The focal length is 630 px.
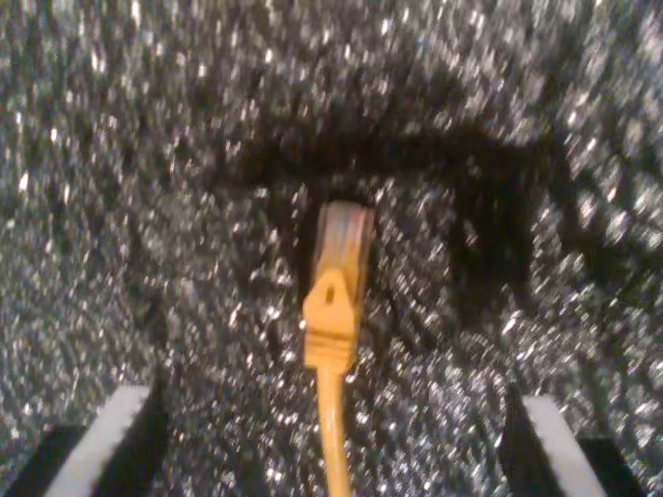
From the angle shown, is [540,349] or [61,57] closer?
[61,57]

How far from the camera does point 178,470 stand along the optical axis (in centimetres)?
17.0

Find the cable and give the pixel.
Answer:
(334, 312)

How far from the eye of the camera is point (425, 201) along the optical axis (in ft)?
0.46

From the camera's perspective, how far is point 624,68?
12.9 cm

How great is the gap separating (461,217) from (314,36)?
5.1cm

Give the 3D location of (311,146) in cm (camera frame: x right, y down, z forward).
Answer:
(-0.6, -2.2, 13.6)

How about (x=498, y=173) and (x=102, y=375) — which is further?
(x=102, y=375)

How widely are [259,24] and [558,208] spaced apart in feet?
0.25

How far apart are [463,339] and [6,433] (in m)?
0.12

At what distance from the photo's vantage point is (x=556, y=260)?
146 mm

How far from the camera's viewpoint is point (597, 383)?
15.9cm

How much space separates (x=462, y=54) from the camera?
0.422 feet

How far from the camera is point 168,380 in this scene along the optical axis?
0.523ft

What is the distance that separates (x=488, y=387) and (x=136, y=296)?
0.09 metres

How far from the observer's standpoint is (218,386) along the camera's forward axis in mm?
160

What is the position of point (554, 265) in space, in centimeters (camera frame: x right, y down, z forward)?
(5.0, 0.4, 14.6)
